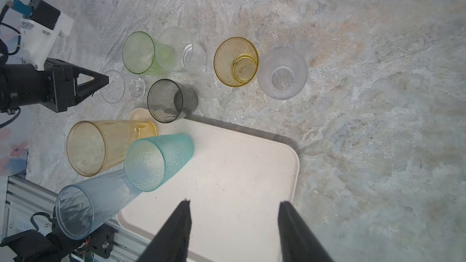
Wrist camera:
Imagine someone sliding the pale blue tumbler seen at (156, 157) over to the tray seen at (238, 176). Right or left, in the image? Right
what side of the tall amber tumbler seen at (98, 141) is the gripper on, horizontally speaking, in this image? Right
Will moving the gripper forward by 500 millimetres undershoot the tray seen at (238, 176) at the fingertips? No
